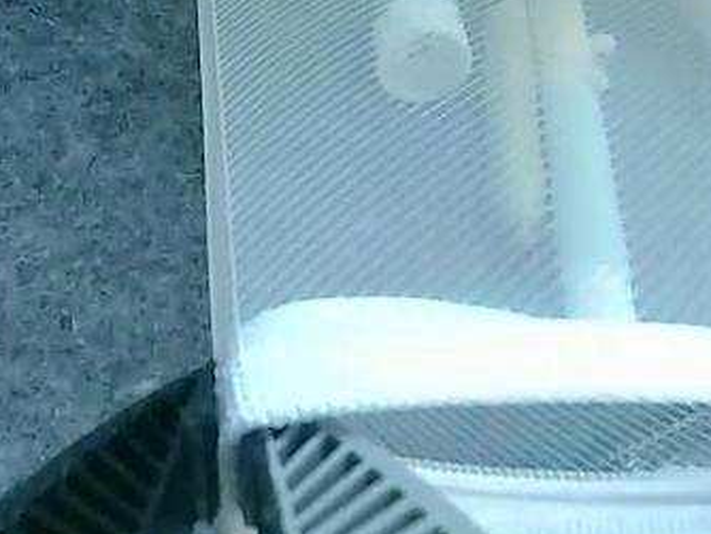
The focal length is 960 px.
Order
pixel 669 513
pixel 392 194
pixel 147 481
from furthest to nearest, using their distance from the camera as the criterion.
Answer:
pixel 392 194 → pixel 669 513 → pixel 147 481

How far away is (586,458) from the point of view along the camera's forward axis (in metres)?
0.136

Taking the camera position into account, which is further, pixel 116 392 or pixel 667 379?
pixel 116 392

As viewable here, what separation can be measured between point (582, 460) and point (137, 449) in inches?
2.41

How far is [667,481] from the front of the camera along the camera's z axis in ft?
0.443

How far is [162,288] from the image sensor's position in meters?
0.254

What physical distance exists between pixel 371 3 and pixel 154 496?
0.175 metres

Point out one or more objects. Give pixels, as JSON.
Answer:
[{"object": "long white pen", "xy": [569, 109]}, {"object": "translucent white mesh pouch", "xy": [463, 171]}]

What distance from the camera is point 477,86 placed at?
237 millimetres

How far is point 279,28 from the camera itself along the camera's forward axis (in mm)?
245

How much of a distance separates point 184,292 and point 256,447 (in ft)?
0.477

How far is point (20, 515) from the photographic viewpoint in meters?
0.096

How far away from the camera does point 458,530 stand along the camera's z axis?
0.312 feet

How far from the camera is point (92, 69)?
26.1 cm

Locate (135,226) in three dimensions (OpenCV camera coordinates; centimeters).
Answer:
(-6.0, -1.1, 25.6)

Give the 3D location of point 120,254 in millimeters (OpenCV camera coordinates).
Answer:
(-63, -3, 255)

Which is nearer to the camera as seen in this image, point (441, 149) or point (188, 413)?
point (188, 413)

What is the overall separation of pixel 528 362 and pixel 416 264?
0.091m
